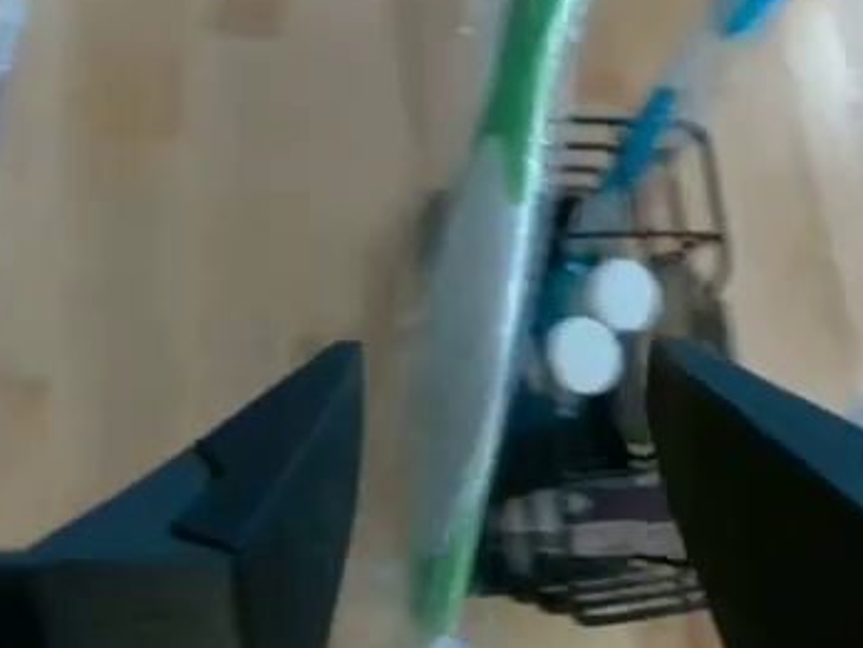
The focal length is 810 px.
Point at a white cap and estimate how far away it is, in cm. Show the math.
Position in the image: (584, 346)
Endpoints: (577, 316), (592, 394)
Apparent size = √((592 − 577)² + (394 − 316)²) = 79 px
Physical size ≈ 2.3 cm
Depth = focal length × physical size ÷ apparent size = 810 × 2.3 ÷ 79 = 23.6 cm
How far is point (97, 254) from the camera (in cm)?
30.0
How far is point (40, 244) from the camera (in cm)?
29.4
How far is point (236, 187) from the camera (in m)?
0.32
